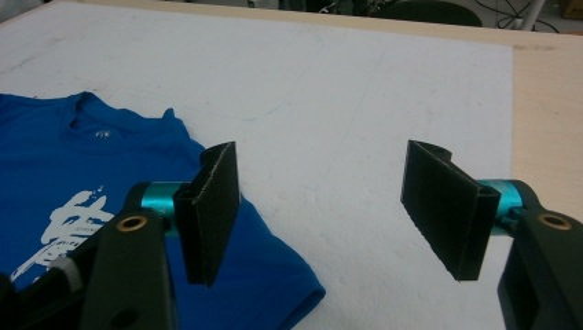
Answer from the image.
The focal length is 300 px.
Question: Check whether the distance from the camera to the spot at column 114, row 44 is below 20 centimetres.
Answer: No

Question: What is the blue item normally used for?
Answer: It is normally worn on the upper body as clothing.

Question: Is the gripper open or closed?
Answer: The gripper is open, with nothing between its fingers.

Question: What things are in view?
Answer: A blue shirt with white print lies on a white-covered table, with two black gripper fingers in front and some cables in the background.

